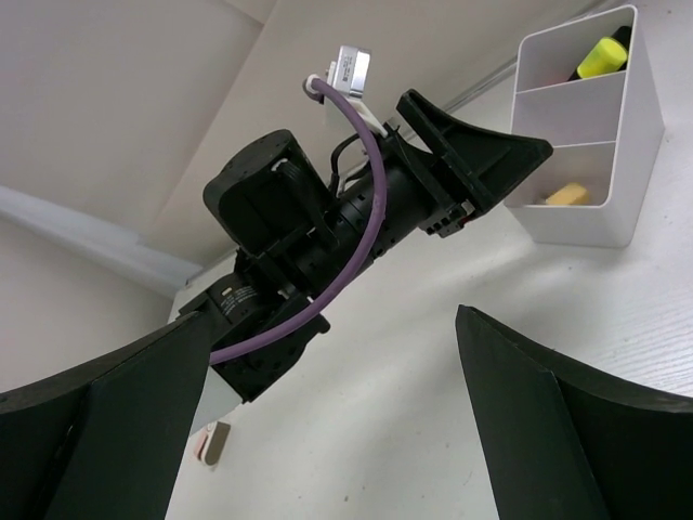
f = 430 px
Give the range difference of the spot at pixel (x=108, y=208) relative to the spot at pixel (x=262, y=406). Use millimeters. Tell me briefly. The spot at pixel (x=108, y=208) is 280 mm farther back.
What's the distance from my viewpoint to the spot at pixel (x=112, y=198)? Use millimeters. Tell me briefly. Looks like 860 mm.
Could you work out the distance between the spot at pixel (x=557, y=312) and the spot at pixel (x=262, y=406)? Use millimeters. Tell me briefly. roughly 410 mm
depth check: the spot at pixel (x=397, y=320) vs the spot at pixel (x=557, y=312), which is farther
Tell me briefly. The more distant is the spot at pixel (x=397, y=320).
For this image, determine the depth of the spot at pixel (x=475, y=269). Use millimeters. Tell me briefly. I'd estimate 477 mm.
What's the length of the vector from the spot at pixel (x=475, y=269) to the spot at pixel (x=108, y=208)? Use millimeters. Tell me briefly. Estimated: 770 mm.
